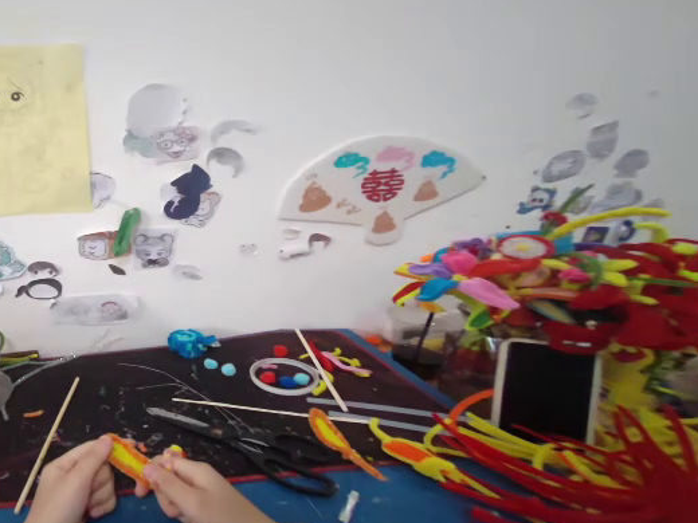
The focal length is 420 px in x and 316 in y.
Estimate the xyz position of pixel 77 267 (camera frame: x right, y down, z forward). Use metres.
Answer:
(-0.370, 0.019, 0.553)

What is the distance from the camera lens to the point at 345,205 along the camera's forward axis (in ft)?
2.475

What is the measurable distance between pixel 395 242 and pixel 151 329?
0.449m

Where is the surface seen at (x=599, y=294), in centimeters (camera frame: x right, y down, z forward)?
(20.4, 3.9, 57.1)

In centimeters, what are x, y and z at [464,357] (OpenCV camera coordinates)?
(12.8, 16.4, 71.2)

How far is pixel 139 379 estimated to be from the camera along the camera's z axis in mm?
549

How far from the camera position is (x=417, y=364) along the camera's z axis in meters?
0.809

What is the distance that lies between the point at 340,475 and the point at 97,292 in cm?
41.2

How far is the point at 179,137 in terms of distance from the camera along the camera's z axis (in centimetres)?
56.2

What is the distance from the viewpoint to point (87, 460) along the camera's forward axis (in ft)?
1.056

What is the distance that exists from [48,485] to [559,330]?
0.566 meters

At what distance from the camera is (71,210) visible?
0.513m

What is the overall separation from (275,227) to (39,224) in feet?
1.205

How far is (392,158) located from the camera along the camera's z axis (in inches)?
30.17

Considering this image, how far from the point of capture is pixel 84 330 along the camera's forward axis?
23.63 inches

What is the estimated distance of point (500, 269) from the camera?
0.593m

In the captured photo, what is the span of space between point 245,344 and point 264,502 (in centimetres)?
30.4
